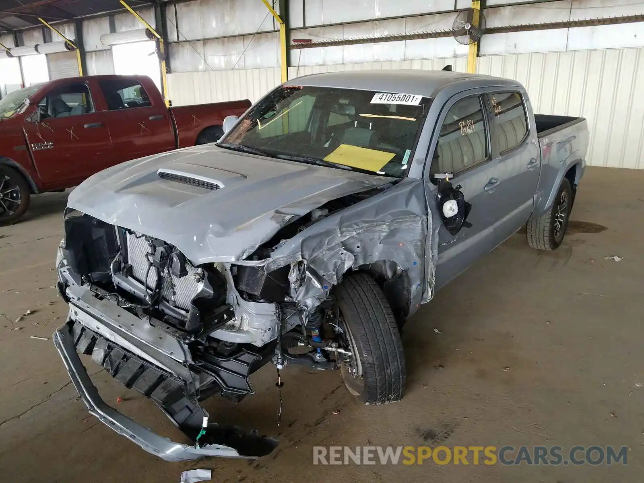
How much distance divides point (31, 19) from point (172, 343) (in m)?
21.3

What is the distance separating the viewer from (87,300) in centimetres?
261

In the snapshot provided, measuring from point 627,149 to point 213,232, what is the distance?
31.0ft

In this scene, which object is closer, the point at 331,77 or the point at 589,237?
the point at 331,77

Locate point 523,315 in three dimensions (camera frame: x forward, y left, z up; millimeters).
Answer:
(3807, -1590, -584)

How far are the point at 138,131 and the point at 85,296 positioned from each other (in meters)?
4.84

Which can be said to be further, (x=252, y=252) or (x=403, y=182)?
(x=403, y=182)

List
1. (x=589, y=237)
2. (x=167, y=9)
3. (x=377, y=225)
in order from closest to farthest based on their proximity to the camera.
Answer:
(x=377, y=225)
(x=589, y=237)
(x=167, y=9)

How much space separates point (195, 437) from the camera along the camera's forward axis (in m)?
2.15

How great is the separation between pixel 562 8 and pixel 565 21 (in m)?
0.24

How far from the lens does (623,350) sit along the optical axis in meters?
3.30

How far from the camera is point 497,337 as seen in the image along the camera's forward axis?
349 centimetres

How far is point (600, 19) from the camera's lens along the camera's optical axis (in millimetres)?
8578

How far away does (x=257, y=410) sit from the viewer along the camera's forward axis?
2695mm

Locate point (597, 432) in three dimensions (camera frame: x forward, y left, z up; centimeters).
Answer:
(255, -146, -101)

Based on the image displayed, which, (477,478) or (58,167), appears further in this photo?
(58,167)

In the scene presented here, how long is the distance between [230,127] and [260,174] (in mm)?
1290

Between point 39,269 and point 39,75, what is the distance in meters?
19.3

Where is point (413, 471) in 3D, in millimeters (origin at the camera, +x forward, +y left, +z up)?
(2314, -440, -1104)

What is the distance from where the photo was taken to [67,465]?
231 centimetres

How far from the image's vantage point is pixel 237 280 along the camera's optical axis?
217cm

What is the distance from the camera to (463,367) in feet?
10.3

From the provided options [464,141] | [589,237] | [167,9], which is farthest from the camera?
[167,9]
